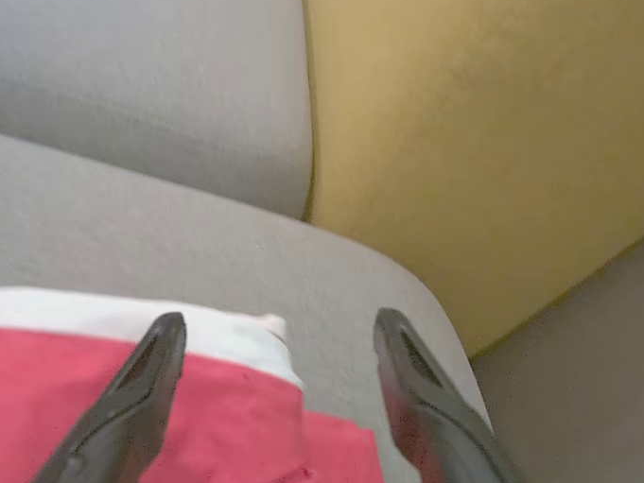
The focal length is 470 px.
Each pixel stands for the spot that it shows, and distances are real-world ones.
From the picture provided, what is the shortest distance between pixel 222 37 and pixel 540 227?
0.405 metres

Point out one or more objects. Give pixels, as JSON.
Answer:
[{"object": "garment", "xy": [44, 440]}]

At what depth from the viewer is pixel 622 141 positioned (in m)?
0.400

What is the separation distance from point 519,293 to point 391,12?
1.064 feet

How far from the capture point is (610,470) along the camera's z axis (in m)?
0.499

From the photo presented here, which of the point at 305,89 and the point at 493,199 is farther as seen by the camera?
the point at 305,89

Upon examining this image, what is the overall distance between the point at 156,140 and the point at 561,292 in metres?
0.453

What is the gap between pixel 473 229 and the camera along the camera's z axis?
46.0 cm

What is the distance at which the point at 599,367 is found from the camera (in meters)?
0.526

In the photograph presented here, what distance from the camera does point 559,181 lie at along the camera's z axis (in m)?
0.424

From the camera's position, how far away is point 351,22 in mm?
606

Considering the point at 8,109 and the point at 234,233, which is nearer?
the point at 234,233

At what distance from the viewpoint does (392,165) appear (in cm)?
44.2

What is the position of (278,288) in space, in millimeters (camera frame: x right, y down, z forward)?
(-30, 32, 315)

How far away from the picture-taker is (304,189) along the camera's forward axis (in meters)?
0.513

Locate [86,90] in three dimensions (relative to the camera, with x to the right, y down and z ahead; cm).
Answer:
(-20.8, -13.4, 40.5)

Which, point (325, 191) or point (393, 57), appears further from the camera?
point (325, 191)

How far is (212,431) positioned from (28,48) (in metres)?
0.410
